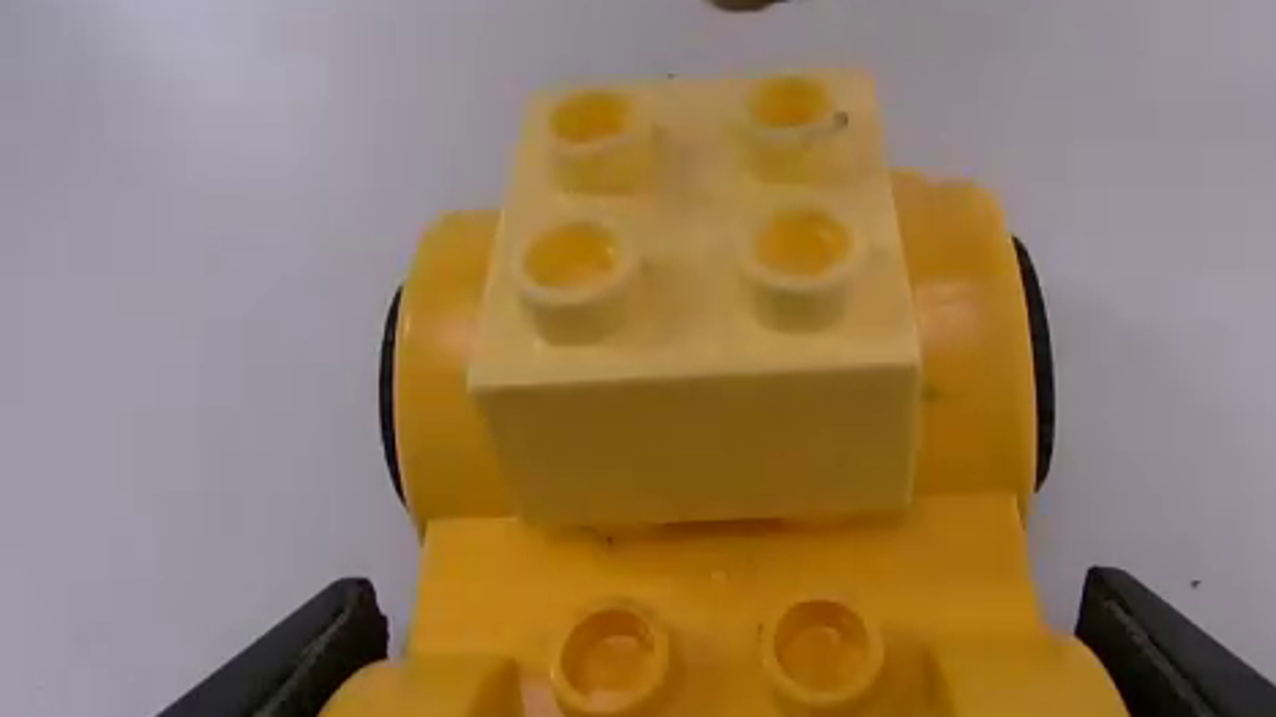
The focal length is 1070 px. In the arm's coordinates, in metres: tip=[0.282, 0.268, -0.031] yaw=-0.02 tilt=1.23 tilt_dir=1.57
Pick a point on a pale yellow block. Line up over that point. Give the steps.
Pale yellow block: pixel (710, 426)
Spot straight below the gripper: (733, 636)
Gap right in the picture ≈ 0.000 m
Gap up in the picture ≈ 0.006 m
Picture right, in the arm's axes = (cos(yaw), sin(yaw)) = (cos(-0.02), sin(-0.02)) = (1.000, -0.020)
Picture up, in the arm's axes = (-sin(yaw), cos(yaw)) = (0.020, 1.000)
Move = gap right × picture right + gap up × picture up = 0.000 × (1.000, -0.020) + 0.006 × (0.020, 1.000) = (0.000, 0.006) m
Goal = tip + move = (0.282, 0.268) + (0.000, 0.006) = (0.282, 0.274) m
Distance to move = √(0.000² + 0.006²) = 0.006 m
Lined up to begin with (within 0.02 m)? 0.006 < 0.02, so yes
